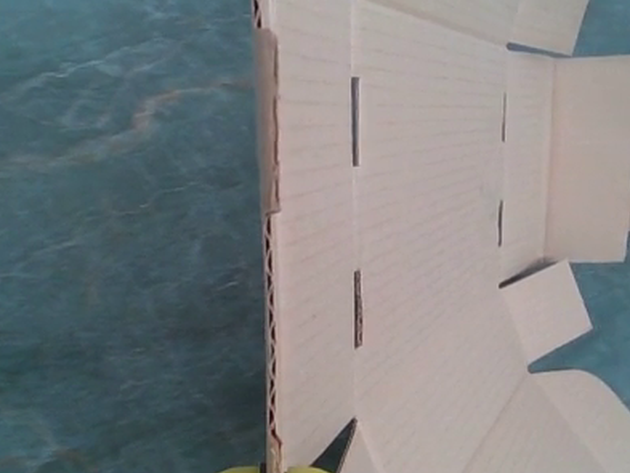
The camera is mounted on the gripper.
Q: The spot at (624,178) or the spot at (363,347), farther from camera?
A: The spot at (624,178)
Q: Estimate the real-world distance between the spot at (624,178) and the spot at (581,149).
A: ~2.3cm
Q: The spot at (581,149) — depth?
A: ~30.6cm
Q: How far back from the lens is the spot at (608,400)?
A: ~29.8cm
